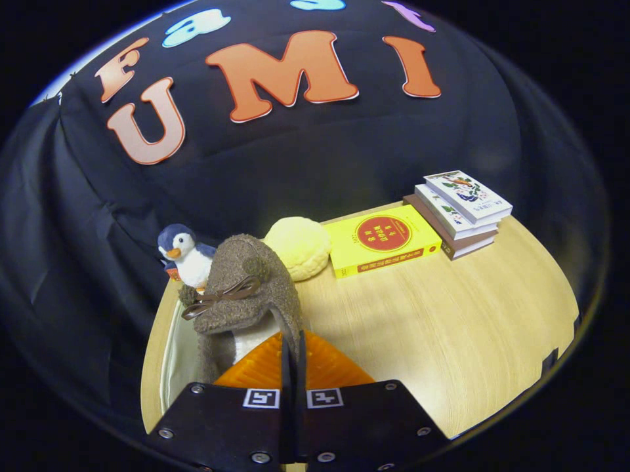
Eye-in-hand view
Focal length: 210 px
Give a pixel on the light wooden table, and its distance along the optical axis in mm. <459, 328>, 296 millimetres
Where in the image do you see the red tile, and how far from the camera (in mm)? I don't see a red tile.
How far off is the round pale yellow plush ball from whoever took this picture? 423 millimetres
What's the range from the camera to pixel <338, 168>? 619 millimetres
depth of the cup I can't see the cup here.
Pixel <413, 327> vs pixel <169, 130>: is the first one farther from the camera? no
